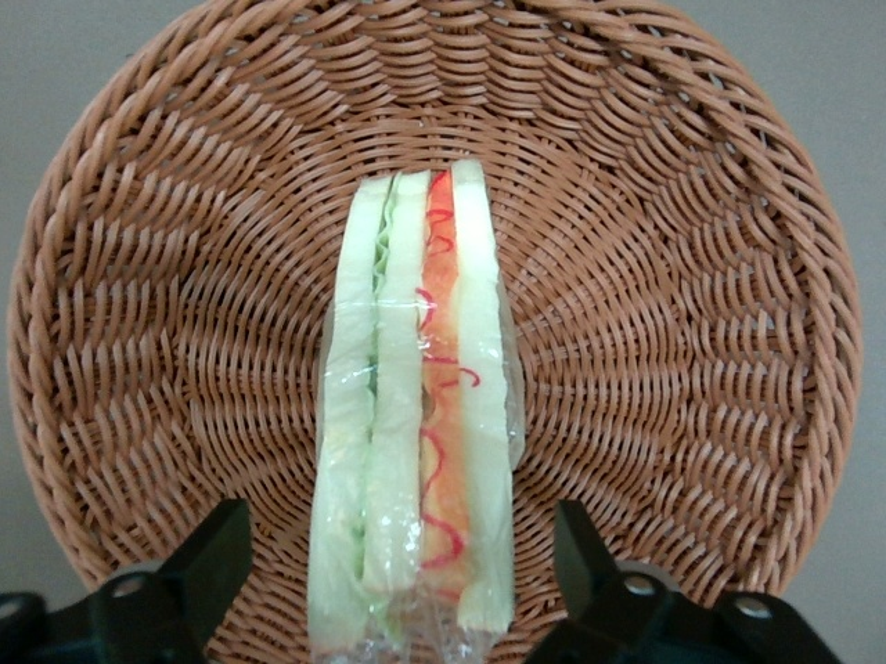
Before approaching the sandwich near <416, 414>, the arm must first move 0.2 inches right and 1.5 inches up.
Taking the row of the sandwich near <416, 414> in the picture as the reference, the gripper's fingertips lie below it.
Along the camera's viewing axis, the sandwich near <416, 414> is 5.4 inches out.
